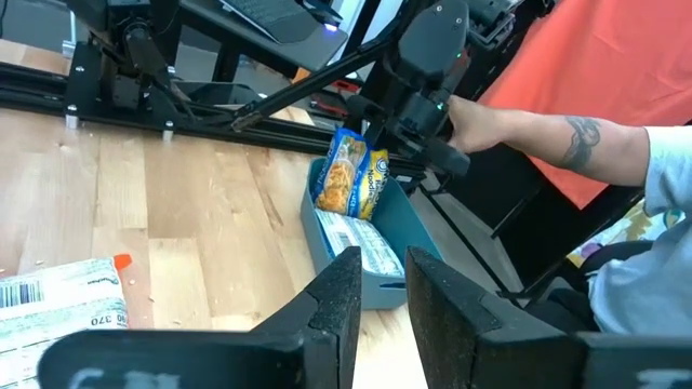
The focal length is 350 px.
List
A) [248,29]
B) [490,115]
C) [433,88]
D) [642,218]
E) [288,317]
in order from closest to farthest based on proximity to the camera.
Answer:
[288,317] < [433,88] < [490,115] < [248,29] < [642,218]

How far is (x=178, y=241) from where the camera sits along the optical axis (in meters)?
0.370

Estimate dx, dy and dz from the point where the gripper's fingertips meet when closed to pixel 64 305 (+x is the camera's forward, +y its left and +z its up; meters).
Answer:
(0.138, 0.214, -0.057)

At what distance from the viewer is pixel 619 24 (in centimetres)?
194.0

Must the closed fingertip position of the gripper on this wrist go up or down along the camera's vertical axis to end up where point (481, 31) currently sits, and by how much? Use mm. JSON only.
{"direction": "up", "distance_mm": 199}

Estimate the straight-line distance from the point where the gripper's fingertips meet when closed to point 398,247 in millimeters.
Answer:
386

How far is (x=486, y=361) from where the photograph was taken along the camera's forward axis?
5.5 cm

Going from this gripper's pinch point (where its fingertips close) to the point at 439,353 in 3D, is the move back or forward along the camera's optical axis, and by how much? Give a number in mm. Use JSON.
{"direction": "back", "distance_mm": 34}

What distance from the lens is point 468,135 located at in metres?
0.436

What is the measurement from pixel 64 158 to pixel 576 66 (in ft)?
8.313

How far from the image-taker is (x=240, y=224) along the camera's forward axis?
1.414ft

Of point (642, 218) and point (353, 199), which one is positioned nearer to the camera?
point (353, 199)

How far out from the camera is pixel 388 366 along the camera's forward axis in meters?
0.370

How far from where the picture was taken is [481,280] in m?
2.130

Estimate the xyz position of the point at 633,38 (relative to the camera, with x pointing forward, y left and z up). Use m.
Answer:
(1.879, -1.539, 0.871)

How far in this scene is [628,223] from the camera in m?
1.715

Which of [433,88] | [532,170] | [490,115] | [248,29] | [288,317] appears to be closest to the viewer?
[288,317]

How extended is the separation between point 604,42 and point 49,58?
8.239 ft

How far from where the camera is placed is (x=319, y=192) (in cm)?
47.1

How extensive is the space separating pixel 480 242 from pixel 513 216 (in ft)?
0.982

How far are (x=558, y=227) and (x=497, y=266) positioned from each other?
451mm

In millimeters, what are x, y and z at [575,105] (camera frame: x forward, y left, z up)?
(2098, -1369, 566)

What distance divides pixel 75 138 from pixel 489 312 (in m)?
0.506

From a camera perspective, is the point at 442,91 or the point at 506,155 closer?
the point at 442,91

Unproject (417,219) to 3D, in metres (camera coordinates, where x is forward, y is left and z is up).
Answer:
(0.472, -0.092, -0.028)

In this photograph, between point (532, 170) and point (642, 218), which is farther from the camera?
point (532, 170)

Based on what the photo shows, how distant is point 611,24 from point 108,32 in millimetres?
2501
